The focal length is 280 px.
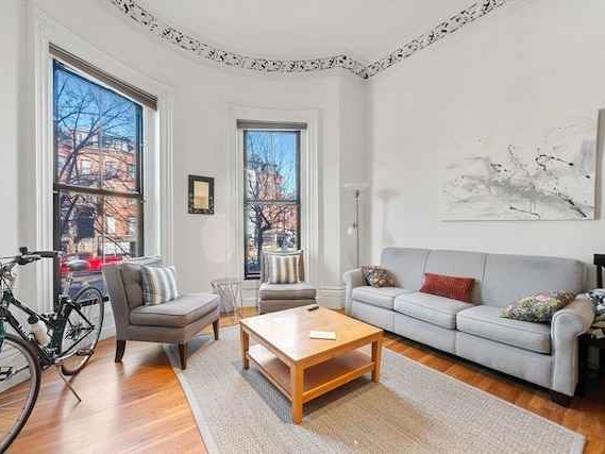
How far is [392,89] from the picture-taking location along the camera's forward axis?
12.9ft

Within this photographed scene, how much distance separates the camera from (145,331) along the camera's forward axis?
2.27 meters

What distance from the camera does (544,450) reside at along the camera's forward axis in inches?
59.2

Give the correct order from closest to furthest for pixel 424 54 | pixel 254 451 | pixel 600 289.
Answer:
pixel 254 451 → pixel 600 289 → pixel 424 54

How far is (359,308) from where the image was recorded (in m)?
3.27

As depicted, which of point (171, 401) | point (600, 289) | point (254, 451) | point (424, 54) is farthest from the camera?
point (424, 54)

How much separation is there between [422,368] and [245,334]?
1494mm

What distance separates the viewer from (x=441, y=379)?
2183 mm

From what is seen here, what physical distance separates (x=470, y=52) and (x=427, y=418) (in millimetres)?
3595

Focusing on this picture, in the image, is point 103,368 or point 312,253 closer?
point 103,368

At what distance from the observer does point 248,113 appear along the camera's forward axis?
397 cm

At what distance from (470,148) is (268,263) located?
2.75 metres

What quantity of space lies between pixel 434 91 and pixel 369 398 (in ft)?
11.3

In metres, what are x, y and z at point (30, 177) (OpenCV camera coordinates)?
(-2.19, -0.40, 2.16)

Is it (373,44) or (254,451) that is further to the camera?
(373,44)

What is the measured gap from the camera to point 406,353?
264 centimetres

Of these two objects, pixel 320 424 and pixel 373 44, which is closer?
pixel 320 424

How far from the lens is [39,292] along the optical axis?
2.21 meters

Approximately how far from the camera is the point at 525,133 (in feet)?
9.00

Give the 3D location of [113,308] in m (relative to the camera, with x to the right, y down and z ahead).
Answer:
(-1.62, 0.70, 2.32)

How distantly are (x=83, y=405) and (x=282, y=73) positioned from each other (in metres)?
4.25

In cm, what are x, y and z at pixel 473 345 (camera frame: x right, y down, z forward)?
(136, 95, 228)

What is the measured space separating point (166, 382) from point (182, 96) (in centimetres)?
324
